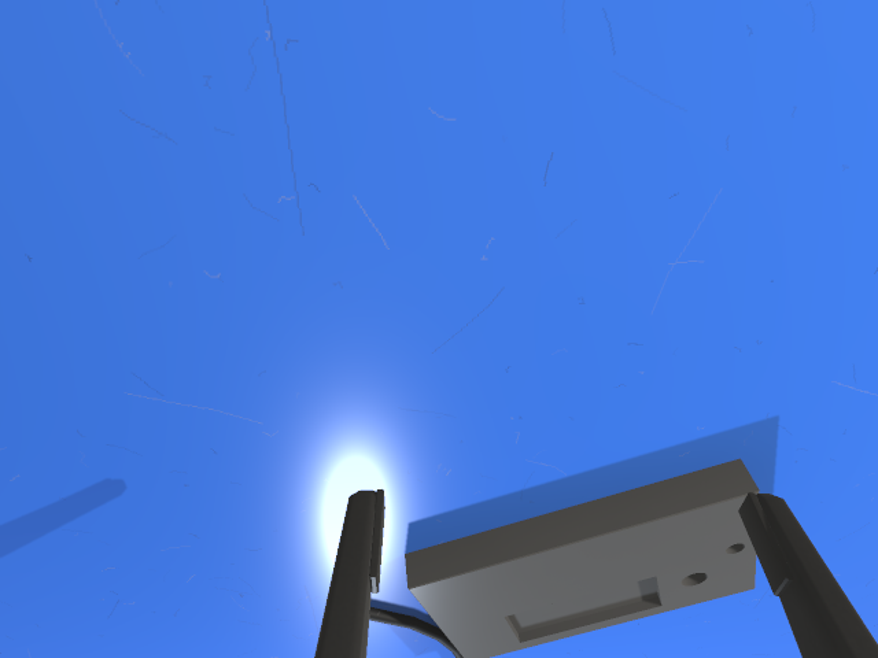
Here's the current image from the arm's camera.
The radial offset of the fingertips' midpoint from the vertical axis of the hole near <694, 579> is 21.0 centimeters.
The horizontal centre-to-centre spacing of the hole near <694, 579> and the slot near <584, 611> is 5.3 centimeters.
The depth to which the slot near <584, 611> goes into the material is 0.5 centimeters.
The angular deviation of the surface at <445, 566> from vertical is 0°.
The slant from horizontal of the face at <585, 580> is 0°.
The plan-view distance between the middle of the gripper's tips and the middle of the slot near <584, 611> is 20.9 centimeters.
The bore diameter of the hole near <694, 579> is 1.2 centimeters.
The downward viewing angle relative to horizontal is 48°.
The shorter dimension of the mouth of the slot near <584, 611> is 3.3 centimeters.
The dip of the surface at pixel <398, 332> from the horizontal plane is 0°.
